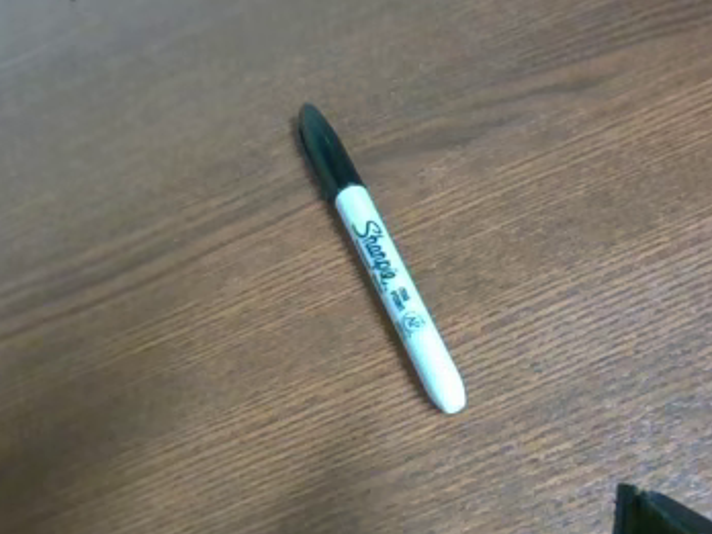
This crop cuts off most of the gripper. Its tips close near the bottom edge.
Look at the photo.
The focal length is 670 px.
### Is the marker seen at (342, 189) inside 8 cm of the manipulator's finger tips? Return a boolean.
false

